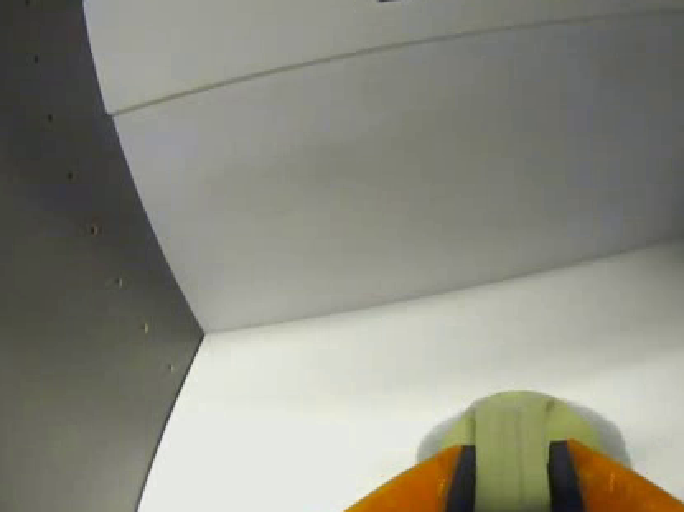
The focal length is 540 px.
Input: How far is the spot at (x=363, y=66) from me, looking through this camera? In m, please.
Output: 0.251 metres.
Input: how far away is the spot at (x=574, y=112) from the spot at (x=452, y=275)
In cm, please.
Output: 12.9 centimetres.
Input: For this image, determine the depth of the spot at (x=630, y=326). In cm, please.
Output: 23.3 centimetres.
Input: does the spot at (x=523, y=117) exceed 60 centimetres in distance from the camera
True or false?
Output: False.
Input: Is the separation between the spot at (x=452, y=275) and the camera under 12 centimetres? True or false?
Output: False.
